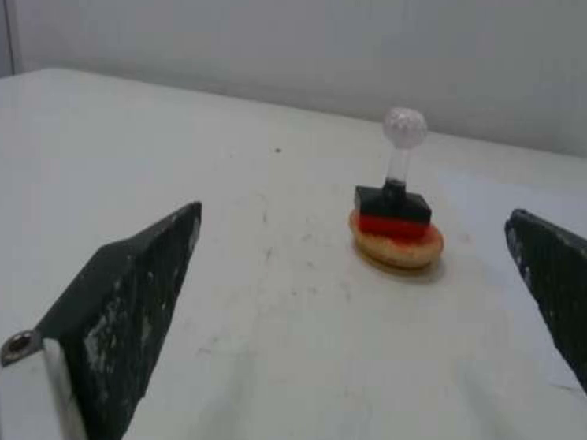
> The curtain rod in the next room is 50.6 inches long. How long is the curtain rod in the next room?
The curtain rod in the next room is 50.6 inches long.
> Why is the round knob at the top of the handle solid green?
The knob isn't green; it is clear.
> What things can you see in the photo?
Two dark gripper fingers, a clear-handled object, a round base, a white surface
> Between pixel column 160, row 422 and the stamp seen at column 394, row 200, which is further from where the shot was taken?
stamp seen at column 394, row 200
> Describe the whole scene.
Two dark gripper fingers reach in from the left and right over a pale, slightly marked surface. Between them, toward the right, an object with a clear knobbed handle and a black and red block sits on a round, tan and reddish piece. A plain pale wall is behind.
